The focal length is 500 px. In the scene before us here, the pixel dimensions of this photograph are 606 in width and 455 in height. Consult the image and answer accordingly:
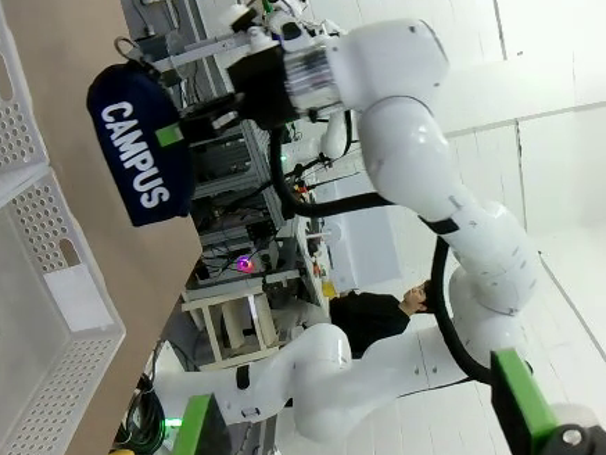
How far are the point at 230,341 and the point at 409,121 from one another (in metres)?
2.83

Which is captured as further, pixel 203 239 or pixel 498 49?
pixel 498 49

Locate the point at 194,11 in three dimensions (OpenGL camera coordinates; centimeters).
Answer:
(-90.5, 175.9, -381.3)

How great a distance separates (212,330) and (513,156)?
9.752 feet

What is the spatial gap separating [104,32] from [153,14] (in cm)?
278.2

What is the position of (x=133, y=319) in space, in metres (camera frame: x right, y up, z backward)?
(-0.253, -0.135, -0.714)

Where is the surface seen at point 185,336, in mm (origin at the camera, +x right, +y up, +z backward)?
(-692, -629, -2839)

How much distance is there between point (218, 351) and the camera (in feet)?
9.65

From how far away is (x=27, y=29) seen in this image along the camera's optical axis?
0.56 metres

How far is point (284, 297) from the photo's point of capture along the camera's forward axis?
3683mm

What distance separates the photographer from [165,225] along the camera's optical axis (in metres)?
0.90

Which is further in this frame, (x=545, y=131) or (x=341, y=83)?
(x=545, y=131)

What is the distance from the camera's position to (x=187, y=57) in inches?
91.49

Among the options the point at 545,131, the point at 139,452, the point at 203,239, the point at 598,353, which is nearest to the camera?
the point at 139,452

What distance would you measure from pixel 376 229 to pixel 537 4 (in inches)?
96.68

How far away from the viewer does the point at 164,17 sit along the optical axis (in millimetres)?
3388

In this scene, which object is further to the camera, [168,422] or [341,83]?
[168,422]

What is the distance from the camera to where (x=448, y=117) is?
4059 mm

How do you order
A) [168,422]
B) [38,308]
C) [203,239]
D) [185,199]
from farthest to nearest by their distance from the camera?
[203,239], [168,422], [185,199], [38,308]

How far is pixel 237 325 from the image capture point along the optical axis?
329.8 cm

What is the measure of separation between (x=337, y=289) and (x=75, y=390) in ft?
8.05

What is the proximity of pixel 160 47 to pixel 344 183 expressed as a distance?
1.25 m

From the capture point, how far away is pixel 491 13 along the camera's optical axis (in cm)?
357.4
